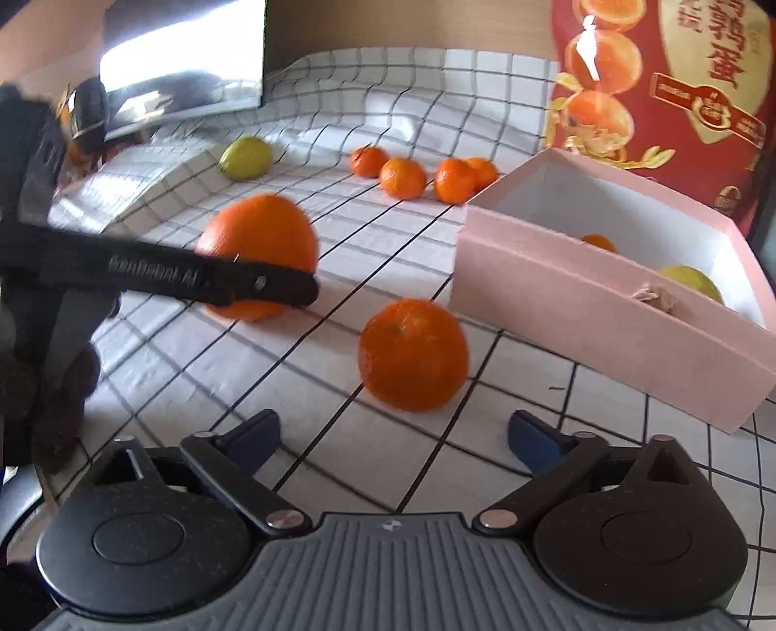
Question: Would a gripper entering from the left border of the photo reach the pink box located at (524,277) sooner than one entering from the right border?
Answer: no

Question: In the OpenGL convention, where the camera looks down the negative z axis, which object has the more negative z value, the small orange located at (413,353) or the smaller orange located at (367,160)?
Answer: the smaller orange

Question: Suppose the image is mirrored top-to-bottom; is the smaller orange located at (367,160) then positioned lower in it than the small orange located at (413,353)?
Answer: yes

